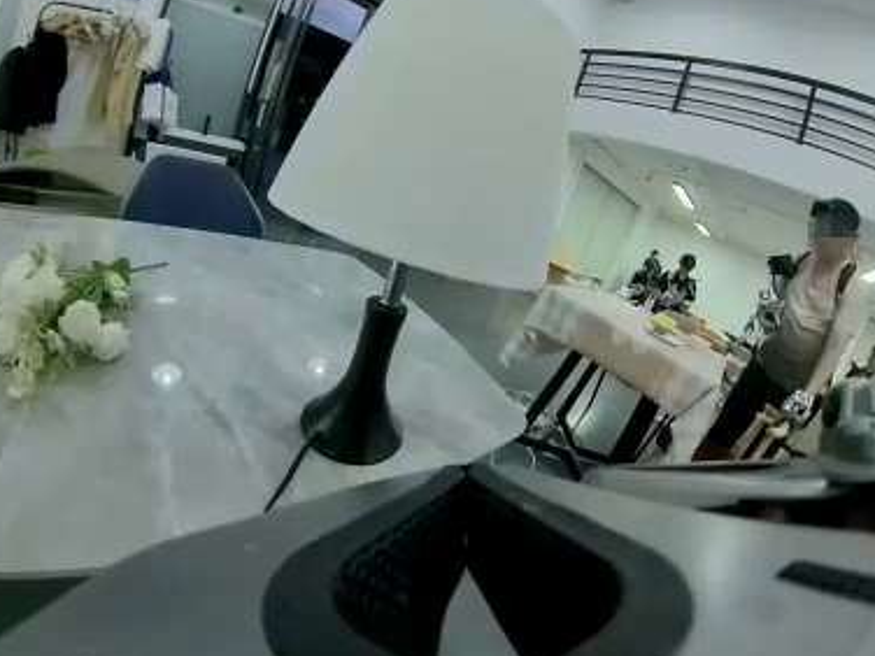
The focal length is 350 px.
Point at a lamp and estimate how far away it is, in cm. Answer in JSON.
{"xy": [431, 154], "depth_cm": 17.5}
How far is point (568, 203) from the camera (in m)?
5.065
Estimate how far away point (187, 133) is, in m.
2.302
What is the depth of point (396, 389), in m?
0.408
